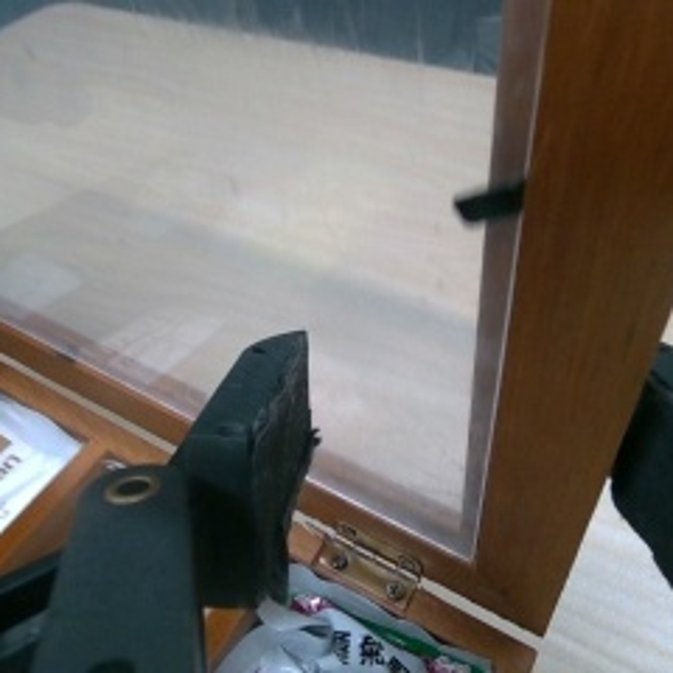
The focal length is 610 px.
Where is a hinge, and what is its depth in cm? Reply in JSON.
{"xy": [363, 562], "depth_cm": 14.8}
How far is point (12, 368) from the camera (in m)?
0.196
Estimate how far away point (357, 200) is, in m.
0.069
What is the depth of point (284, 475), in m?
0.079
